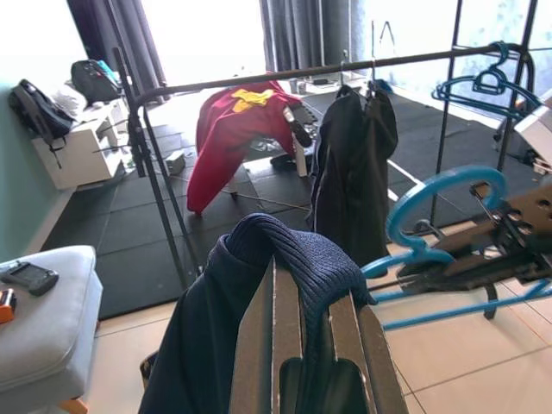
What is the depth value of the point at [93, 277]? In inches, please. Relative to the camera, the point at [93, 277] sits at a depth of 47.6 inches.
What is the depth value of the point at [274, 301]? In inches, please. Relative to the camera, the point at [274, 301] sits at a depth of 2.9 inches.
What is the depth value of the point at [323, 172]? In inches, please. Relative to the camera, the point at [323, 172] sits at a depth of 34.2 inches.
What is the depth value of the point at [346, 109]? In inches, please. Relative to the camera, the point at [346, 109] sits at a depth of 32.8 inches.
What is the depth value of the point at [359, 172]? In inches, please. Relative to the camera, the point at [359, 172] sits at a depth of 32.4 inches.
What is the depth value of the point at [258, 295]? In inches, please. Relative to the camera, the point at [258, 295] sits at a depth of 3.0 inches.
Checking: how far is the point at [348, 350] from my camera right now? In inches, please. From the viewpoint of this photo, the point at [348, 350] is 2.6 inches away.
